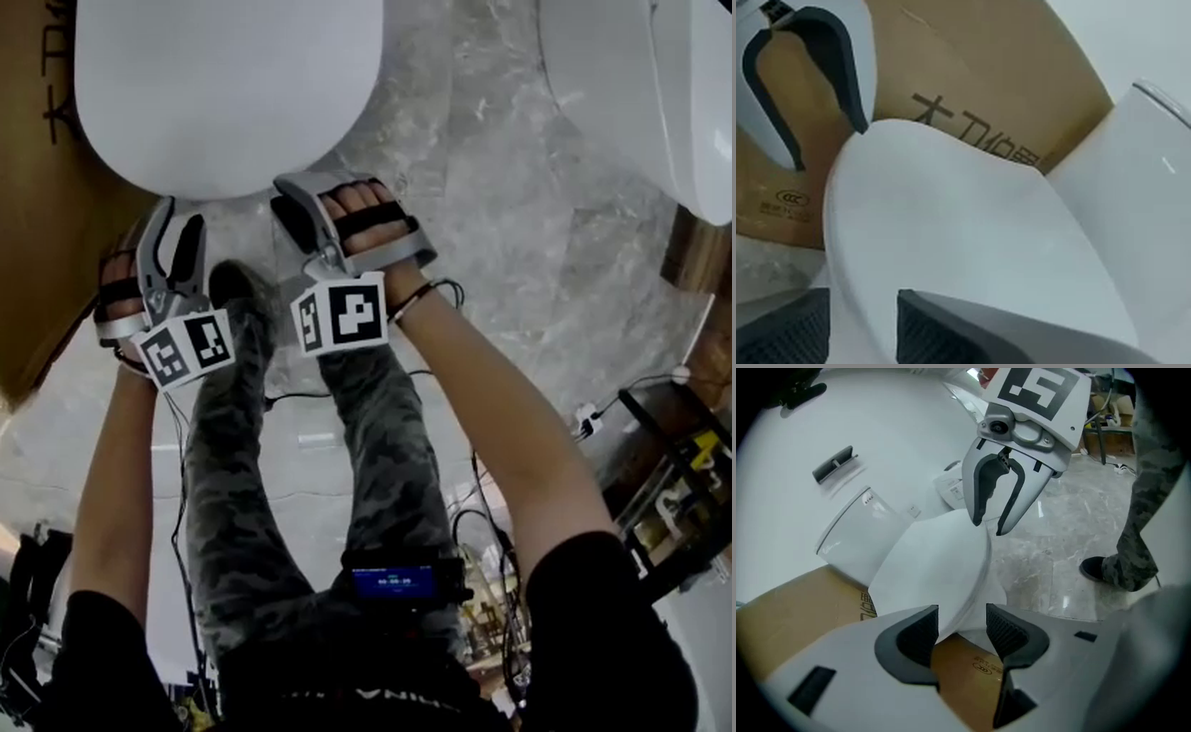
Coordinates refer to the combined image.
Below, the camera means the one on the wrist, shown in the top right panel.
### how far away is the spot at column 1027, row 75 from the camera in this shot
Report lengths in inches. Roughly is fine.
16 inches.

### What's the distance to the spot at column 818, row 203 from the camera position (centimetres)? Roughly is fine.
41 centimetres.

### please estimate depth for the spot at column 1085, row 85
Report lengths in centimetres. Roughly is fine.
47 centimetres.

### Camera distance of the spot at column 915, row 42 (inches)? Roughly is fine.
11 inches.

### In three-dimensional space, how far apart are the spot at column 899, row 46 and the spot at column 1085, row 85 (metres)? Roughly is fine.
0.37 metres.

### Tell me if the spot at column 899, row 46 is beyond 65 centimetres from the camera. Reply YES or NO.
NO.

